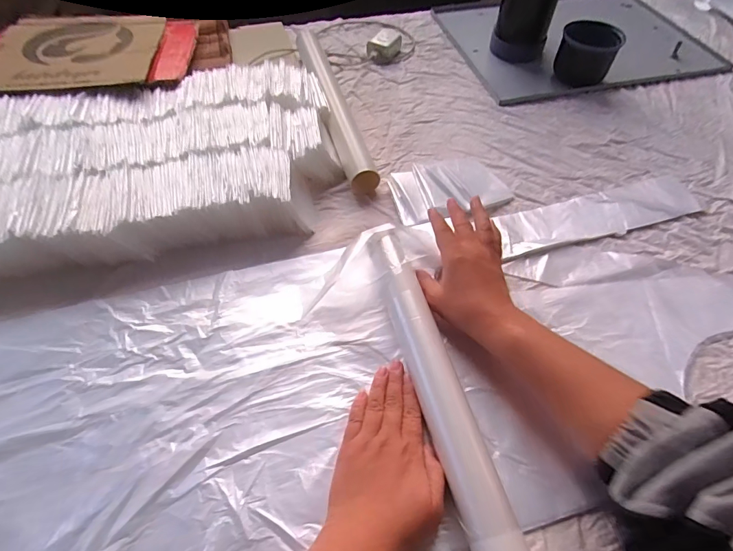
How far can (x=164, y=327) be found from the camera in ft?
1.36

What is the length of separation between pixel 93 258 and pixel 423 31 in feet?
2.28

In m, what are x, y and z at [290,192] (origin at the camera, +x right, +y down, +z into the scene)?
(-0.084, -0.091, 0.457)

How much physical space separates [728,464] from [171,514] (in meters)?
0.37

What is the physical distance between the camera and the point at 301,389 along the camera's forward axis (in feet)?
1.26

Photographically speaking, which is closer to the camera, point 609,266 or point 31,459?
point 31,459

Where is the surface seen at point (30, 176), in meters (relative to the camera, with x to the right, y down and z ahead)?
(-0.367, -0.108, 0.451)

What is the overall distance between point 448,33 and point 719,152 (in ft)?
1.59

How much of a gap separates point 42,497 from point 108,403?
79 mm

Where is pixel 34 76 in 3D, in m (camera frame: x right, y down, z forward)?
(-0.451, -0.270, 0.559)

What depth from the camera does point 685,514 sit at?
23.3 cm

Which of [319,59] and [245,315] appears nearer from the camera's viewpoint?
[245,315]

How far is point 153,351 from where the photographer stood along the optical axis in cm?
40.0

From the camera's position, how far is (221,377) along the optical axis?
388mm

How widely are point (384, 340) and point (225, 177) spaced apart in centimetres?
25.2

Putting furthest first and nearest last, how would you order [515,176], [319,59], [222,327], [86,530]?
[319,59]
[515,176]
[222,327]
[86,530]

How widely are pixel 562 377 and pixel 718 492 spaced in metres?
0.11

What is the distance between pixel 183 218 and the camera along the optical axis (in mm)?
443

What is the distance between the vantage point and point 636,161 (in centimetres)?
57.2

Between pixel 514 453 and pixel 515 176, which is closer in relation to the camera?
pixel 514 453

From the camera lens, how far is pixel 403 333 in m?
0.39

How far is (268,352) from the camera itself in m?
0.40

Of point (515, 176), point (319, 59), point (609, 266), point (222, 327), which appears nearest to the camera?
point (222, 327)
